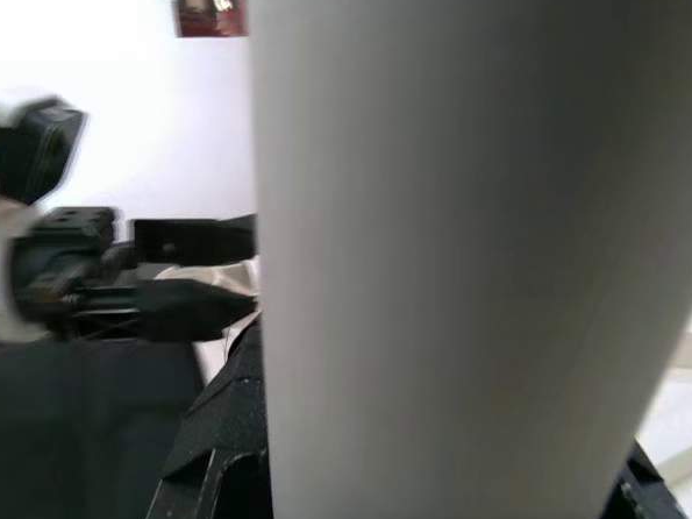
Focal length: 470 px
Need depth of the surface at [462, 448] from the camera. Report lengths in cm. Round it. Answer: 5 cm
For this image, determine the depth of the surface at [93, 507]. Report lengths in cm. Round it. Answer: 25 cm
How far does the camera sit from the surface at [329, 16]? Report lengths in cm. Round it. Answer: 4 cm
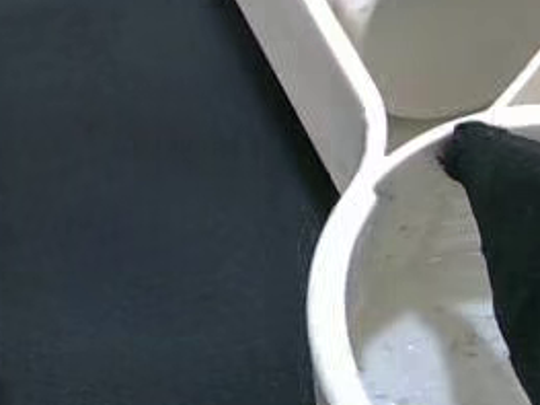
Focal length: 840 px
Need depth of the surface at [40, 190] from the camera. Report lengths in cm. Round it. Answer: 18 cm
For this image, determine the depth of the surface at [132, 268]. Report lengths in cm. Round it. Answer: 17 cm
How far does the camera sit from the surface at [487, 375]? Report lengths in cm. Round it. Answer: 15 cm
